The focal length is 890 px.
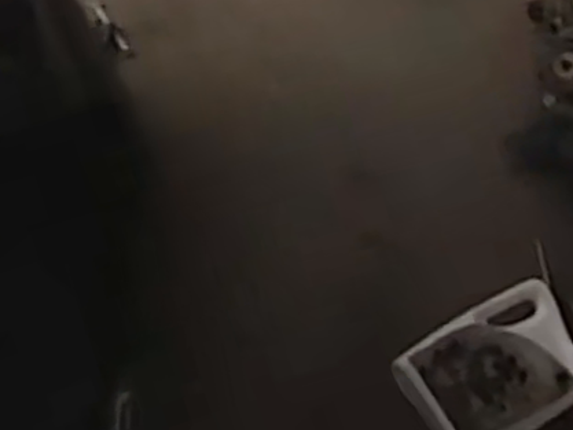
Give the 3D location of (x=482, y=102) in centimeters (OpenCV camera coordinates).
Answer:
(35.6, -20.4, 165.5)

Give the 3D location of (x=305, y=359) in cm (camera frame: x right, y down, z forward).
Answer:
(3.8, 29.4, 180.3)

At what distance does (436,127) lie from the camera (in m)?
1.71

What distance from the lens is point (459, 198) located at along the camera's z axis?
1691 millimetres

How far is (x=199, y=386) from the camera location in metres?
1.81

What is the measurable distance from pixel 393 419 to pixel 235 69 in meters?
0.79

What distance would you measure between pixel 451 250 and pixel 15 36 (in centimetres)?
93.4

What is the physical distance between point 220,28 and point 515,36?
1.985 feet

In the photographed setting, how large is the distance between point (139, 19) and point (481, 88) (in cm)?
74.7

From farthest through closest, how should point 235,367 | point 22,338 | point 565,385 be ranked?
point 235,367, point 565,385, point 22,338

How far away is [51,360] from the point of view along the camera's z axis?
1168 millimetres

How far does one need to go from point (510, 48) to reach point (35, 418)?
1.06 meters

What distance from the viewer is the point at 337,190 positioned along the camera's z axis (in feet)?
5.96

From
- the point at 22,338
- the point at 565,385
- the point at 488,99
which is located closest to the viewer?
the point at 22,338

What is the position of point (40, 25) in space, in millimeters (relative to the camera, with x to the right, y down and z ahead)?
(-311, -240, 1116)

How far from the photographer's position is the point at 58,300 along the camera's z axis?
116.4cm

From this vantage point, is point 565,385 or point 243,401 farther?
point 243,401

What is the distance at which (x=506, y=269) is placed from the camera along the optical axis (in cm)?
164.5

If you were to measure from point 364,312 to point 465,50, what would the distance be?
0.54m

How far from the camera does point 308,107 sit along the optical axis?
1829mm

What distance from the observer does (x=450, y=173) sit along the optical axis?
67.21 inches

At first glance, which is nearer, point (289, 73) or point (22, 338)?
point (22, 338)

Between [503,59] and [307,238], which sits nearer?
[503,59]
